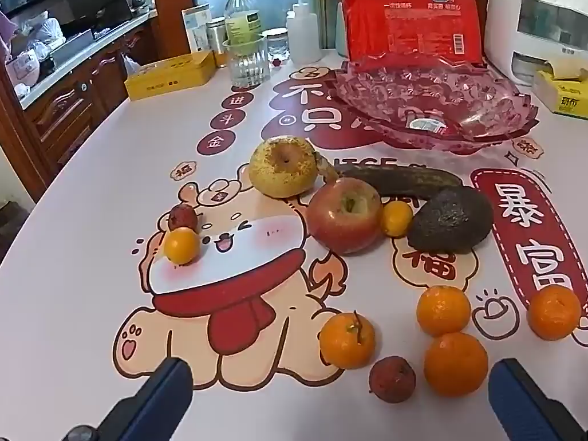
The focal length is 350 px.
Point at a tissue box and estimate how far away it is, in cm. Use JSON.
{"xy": [584, 99], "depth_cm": 46.4}
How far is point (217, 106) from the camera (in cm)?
52.6
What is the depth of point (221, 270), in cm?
30.8
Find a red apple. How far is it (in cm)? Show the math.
Position in the image: (343, 211)
Edge pixels: (308, 225), (382, 205)
Size in the image = sqrt((382 - 308)**2 + (225 - 205)**2) = 77 px
True size ~ 6.3 cm
Distance = focal length * true size / size in the image = 350 * 6.3 / 77 = 28.6 cm
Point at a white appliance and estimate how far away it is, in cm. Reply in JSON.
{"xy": [556, 14], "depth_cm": 44.0}
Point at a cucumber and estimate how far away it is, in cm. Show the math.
Position in the image: (419, 182)
Edge pixels: (353, 177), (461, 185)
Size in the image = sqrt((461 - 353)**2 + (185 - 177)**2) = 108 px
True size ~ 10.4 cm
Distance = focal length * true size / size in the image = 350 * 10.4 / 108 = 33.7 cm
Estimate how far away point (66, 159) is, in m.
1.135
